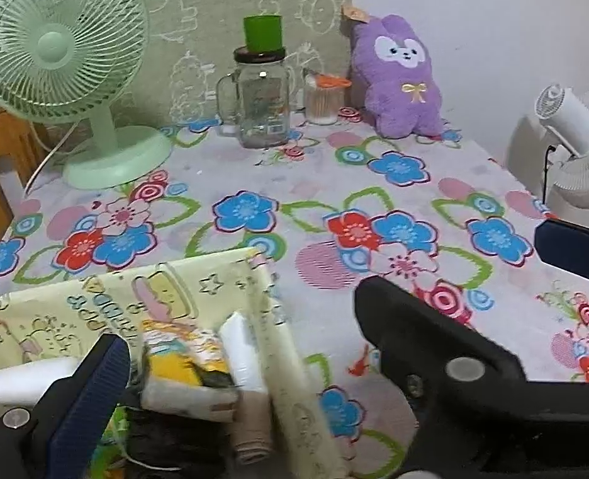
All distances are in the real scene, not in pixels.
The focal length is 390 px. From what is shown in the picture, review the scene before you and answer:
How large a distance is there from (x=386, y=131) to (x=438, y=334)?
1.761ft

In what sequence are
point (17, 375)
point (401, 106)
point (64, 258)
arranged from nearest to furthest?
point (17, 375), point (64, 258), point (401, 106)

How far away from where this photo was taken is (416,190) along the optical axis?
1.514ft

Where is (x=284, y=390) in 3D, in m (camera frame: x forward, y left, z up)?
(0.183, 0.004, -0.075)

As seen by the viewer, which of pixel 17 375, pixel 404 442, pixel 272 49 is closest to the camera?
pixel 17 375

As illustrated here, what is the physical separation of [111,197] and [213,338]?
0.310 m

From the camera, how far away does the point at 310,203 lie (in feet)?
1.438

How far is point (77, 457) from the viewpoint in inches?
2.71

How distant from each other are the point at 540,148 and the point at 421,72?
0.545m

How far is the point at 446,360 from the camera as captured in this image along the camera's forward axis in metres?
0.074

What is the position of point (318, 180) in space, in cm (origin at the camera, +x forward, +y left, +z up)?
(47.6, -3.0, 7.3)

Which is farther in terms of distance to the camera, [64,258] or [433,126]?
[433,126]

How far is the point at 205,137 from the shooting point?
22.98 inches

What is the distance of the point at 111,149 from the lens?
1.658 ft

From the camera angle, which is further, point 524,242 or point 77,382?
point 524,242

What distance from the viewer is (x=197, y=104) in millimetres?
622

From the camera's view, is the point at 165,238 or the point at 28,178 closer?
the point at 165,238

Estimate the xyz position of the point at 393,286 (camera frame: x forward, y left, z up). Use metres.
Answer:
(0.097, -0.025, -0.012)

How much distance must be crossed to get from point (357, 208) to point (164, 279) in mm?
266

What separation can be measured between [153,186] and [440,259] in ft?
1.172

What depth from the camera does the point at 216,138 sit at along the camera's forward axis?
22.77 inches

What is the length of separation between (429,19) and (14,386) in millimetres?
778

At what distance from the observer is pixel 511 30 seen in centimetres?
64.1
